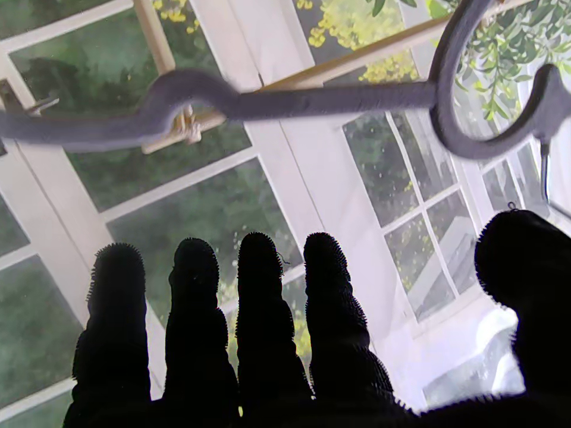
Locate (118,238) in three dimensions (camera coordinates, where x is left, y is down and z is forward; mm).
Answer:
(218, 31, 423)

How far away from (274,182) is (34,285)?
33.5cm

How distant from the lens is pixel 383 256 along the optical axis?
0.533 metres

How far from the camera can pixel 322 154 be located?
18.59 inches

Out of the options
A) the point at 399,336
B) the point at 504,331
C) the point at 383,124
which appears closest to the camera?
the point at 383,124

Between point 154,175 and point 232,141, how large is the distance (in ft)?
0.358

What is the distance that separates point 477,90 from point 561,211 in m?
0.323

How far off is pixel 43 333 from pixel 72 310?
4.7cm

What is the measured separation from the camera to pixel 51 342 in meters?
0.427

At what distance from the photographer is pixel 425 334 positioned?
0.585 m

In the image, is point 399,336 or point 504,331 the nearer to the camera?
point 399,336

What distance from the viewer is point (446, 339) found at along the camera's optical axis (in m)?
0.600

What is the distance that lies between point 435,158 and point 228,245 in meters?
0.371

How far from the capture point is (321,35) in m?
0.453

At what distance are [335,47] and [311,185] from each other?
7.80 inches

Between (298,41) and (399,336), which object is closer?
(298,41)

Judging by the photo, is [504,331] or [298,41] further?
[504,331]

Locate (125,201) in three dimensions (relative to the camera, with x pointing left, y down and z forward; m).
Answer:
(0.205, -0.016, 0.417)

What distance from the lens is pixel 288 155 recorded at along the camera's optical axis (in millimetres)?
459

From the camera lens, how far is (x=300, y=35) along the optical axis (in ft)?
1.451

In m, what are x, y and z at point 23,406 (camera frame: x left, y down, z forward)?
(0.355, 0.262, 0.433)

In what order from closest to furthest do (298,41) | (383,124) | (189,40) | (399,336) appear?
1. (189,40)
2. (298,41)
3. (383,124)
4. (399,336)

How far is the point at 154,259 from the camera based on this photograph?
44.1 cm
